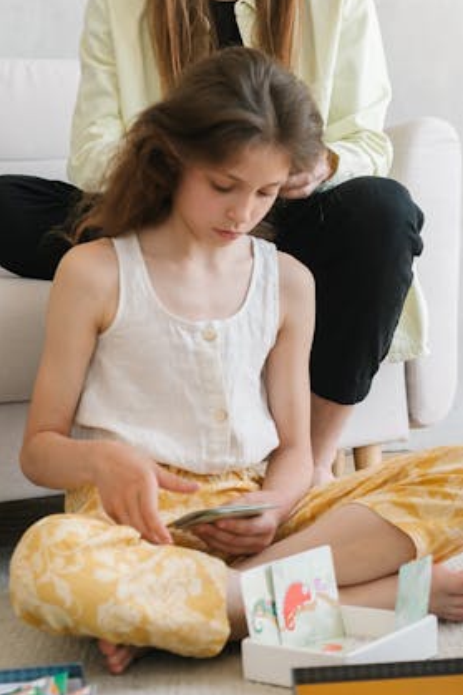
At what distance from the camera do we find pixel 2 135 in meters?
2.61

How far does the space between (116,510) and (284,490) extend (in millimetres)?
283

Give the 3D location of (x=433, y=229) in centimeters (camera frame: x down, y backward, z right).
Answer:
(-19, -224, 33)

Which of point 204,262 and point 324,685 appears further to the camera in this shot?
point 204,262

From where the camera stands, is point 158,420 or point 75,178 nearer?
point 158,420

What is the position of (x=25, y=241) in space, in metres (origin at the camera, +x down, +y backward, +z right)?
(-0.16, -2.03, -0.31)

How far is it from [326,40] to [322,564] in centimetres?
87

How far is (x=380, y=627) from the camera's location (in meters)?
1.53

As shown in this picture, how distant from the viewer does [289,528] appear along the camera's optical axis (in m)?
1.73

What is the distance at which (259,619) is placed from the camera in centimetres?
149

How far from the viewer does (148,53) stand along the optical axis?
2.10 m

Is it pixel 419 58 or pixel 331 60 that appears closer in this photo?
pixel 331 60

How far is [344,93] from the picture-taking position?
2.10 m

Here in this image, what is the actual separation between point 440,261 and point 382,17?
89cm

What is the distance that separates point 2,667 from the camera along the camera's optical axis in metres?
1.57

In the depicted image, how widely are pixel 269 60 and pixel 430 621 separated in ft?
2.27

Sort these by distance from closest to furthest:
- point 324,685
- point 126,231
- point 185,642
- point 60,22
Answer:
1. point 324,685
2. point 185,642
3. point 126,231
4. point 60,22

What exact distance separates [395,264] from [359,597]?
0.50 meters

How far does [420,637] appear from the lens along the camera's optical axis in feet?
4.81

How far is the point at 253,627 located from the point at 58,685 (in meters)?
0.27

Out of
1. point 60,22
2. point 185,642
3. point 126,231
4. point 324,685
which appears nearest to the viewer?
point 324,685

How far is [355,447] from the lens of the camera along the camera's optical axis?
7.19 feet

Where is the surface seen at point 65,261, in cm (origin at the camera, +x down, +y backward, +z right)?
(-11, -172, -21)
